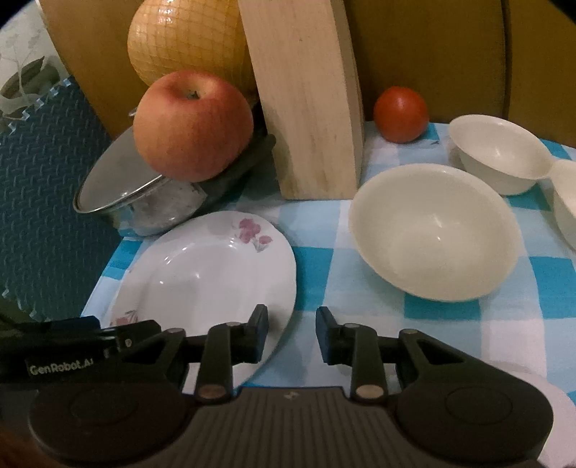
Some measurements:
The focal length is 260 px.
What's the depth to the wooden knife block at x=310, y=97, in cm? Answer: About 18.4 centimeters
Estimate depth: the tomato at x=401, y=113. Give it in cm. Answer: About 24.4 centimeters
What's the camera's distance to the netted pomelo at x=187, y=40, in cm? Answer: About 16.1 centimeters
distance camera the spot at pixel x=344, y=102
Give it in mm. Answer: About 179 millimeters
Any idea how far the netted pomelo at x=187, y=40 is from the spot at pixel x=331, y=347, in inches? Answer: About 9.6 inches
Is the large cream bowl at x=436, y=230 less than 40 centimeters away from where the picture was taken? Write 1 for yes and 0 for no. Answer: 1
